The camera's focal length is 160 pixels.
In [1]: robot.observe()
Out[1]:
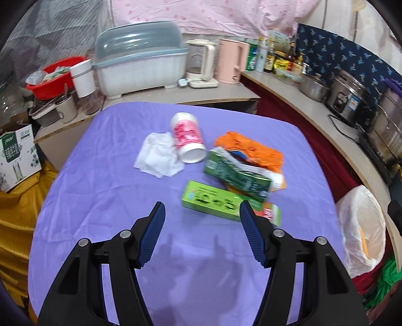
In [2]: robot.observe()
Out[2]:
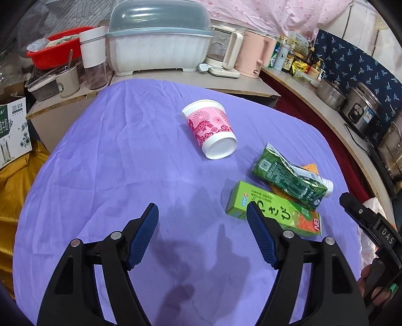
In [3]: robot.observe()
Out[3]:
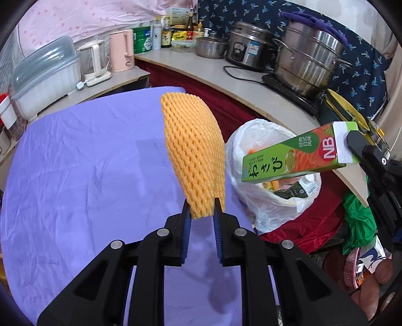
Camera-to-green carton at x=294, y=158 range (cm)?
13.4 cm
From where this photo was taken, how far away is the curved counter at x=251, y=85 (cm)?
54.4 cm
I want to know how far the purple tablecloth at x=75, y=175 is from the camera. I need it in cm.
24.9 cm
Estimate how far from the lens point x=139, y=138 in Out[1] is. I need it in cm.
34.1 cm
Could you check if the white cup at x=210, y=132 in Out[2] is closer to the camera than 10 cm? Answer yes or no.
no
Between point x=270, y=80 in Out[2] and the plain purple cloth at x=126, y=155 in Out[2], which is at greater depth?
point x=270, y=80 in Out[2]
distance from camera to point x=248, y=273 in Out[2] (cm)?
14.1 cm
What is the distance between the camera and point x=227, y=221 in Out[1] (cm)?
23.7 cm
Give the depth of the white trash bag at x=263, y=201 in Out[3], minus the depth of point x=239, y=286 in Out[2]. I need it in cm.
14.9 cm
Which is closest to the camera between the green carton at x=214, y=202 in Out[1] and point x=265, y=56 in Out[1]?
the green carton at x=214, y=202 in Out[1]
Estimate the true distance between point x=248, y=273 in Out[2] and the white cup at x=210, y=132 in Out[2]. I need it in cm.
18.8 cm
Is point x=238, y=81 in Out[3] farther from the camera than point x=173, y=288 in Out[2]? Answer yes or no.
yes
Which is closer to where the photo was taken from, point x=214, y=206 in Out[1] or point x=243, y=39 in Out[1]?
point x=214, y=206 in Out[1]
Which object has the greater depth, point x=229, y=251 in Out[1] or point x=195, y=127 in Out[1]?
point x=195, y=127 in Out[1]
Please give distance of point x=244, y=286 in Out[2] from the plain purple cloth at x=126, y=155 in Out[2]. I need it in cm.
23.4 cm
